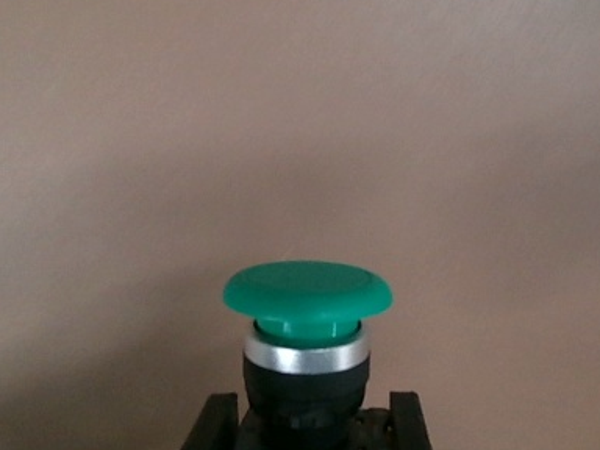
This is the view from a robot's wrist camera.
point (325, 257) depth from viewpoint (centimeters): 28.7
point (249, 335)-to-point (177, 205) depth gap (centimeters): 15.1
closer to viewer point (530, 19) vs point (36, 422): point (530, 19)
